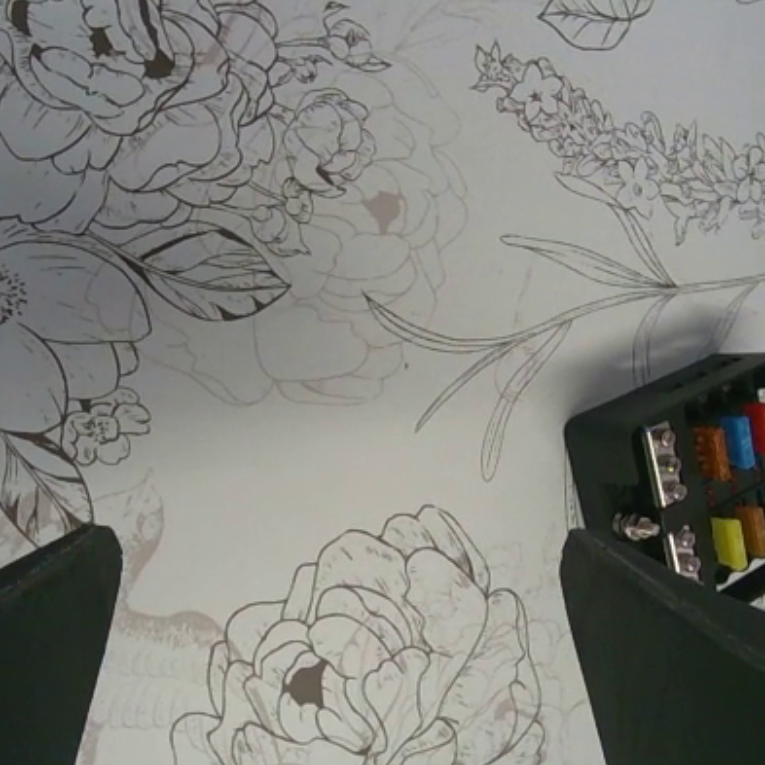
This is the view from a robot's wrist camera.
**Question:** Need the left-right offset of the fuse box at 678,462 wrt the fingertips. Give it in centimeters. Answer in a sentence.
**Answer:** Laterally, the fuse box at 678,462 lies away from the gripper tips by 12.3 cm right.

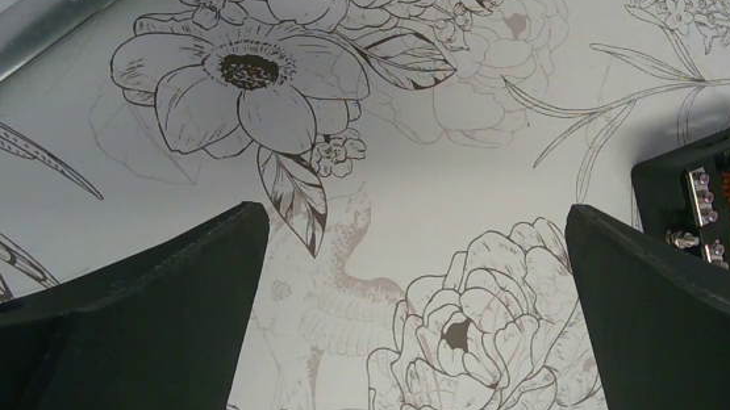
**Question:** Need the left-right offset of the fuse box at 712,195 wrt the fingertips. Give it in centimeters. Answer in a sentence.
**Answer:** Laterally, the fuse box at 712,195 lies away from the gripper tips by 15.7 cm right.

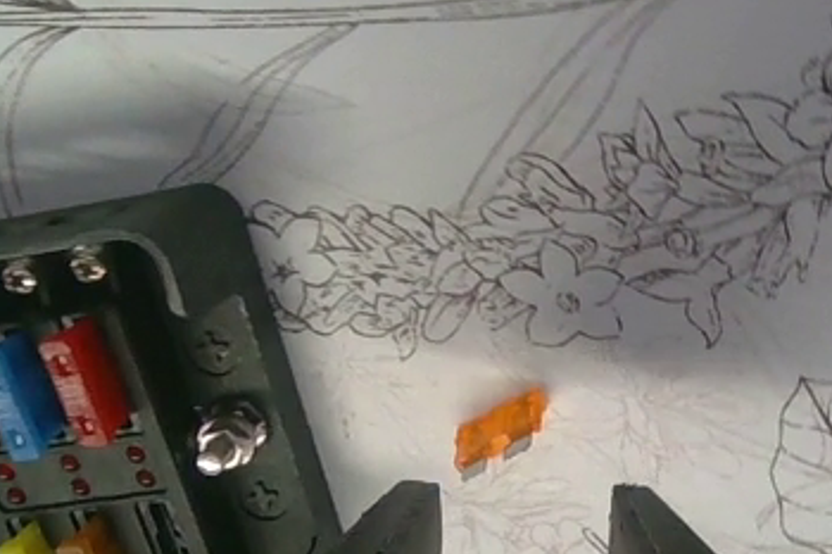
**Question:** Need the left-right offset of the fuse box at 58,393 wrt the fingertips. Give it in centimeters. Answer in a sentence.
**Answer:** Laterally, the fuse box at 58,393 lies away from the gripper tips by 7.3 cm left.

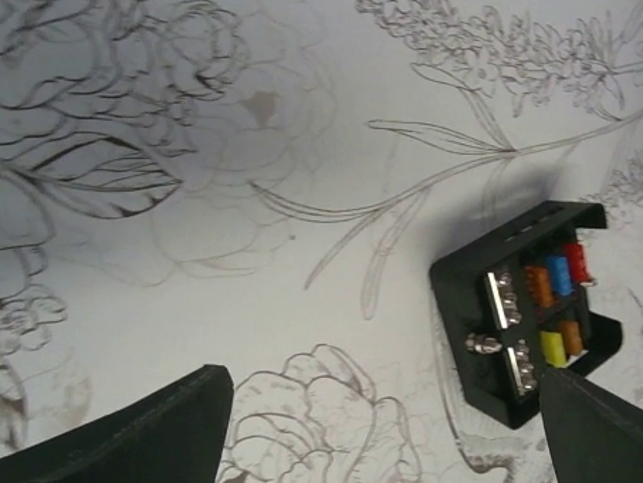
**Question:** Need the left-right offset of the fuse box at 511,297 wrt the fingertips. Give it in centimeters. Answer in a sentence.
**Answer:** Laterally, the fuse box at 511,297 lies away from the gripper tips by 6.2 cm right.

